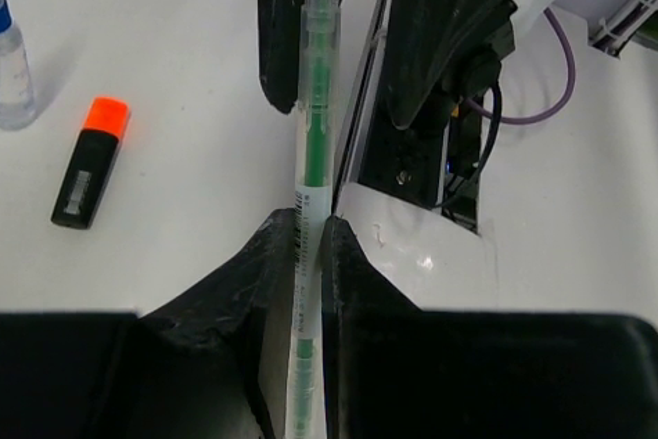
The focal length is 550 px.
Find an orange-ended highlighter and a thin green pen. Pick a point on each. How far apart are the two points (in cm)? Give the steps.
Orange-ended highlighter: pixel (86, 177), depth ≈ 37.2 cm
Thin green pen: pixel (320, 14), depth ≈ 12.8 cm
Gap across the image ≈ 17.1 cm
Depth gap = 37.2 - 12.8 = 24.4 cm
Straight-line distance = √(gap across the image² + depth gap²) = √(17.1² + 24.4²) = 29.8 cm
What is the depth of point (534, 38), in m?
0.67
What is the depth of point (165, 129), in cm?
43.0
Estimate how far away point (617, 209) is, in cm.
54.9
